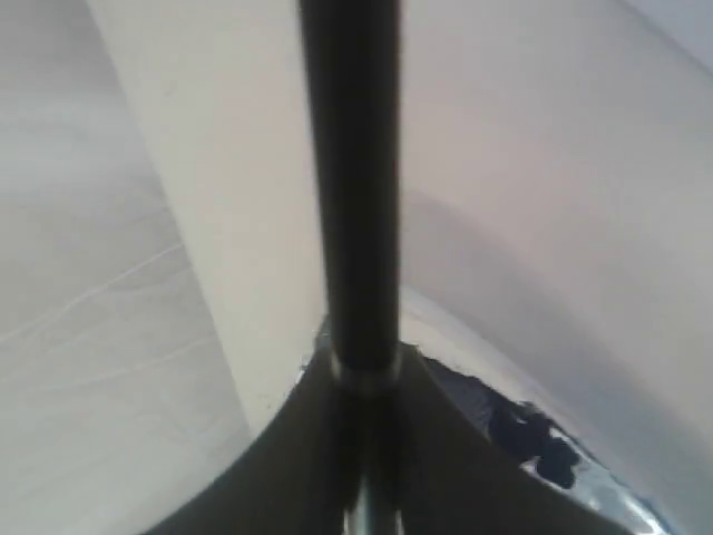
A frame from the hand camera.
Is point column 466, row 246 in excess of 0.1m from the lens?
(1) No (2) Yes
(2)
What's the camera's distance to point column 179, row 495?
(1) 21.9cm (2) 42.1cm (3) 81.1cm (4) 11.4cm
(3)
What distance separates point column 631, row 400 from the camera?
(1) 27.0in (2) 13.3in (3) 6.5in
(3)
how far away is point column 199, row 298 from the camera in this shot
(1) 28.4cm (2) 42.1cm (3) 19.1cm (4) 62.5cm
(4)
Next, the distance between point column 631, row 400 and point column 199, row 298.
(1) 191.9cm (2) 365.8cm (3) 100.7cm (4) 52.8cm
(4)
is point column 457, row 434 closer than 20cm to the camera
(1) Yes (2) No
(1)
